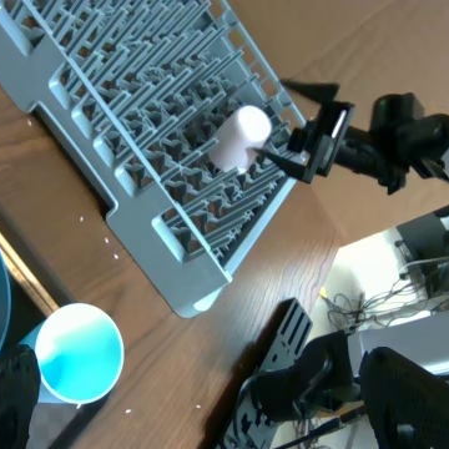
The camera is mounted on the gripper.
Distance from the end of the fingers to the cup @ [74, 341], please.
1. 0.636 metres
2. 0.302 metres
2
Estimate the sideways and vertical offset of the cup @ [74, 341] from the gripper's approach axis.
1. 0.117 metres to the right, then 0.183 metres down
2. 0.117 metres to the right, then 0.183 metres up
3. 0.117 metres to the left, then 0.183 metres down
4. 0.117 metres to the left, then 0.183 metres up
3
